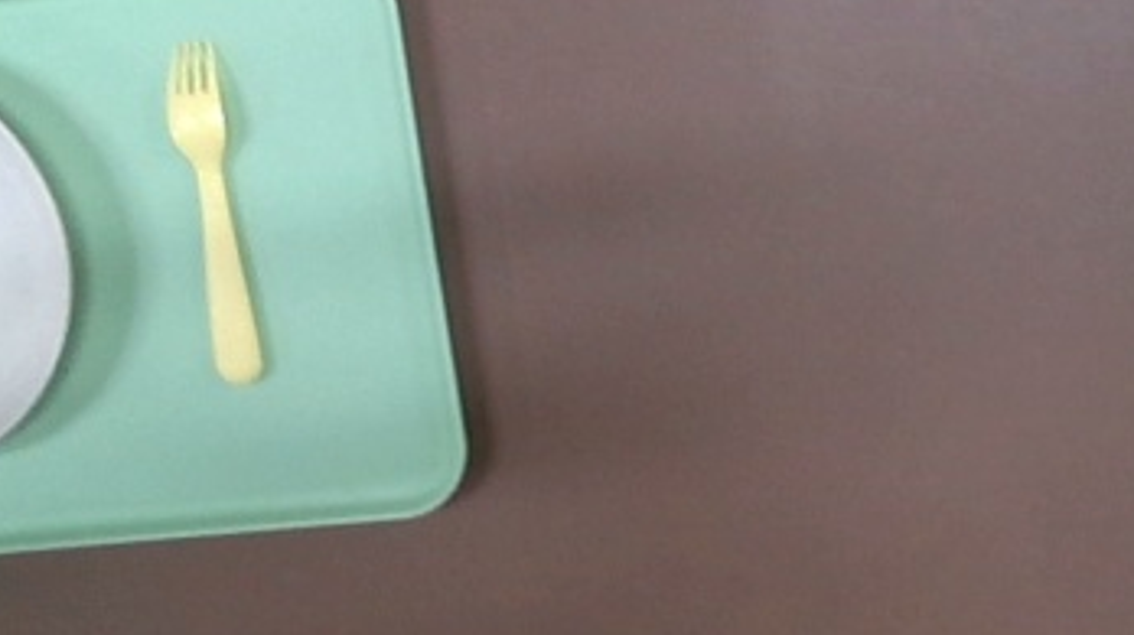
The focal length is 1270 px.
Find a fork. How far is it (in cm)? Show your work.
Location: (197, 118)
Endpoints: (184, 43), (236, 381)
Size in pixels = √((236 - 184)² + (381 - 43)²) = 342 px
Real size ≈ 15.6 cm
Distance from the camera = focal length × real size / size in pixels = 1270 × 15.6 / 342 = 57.9 cm
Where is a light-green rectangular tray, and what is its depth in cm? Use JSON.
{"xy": [138, 447], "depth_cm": 59.8}
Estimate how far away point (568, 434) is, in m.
0.588
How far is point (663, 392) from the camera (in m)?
0.581
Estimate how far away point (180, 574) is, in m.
0.615
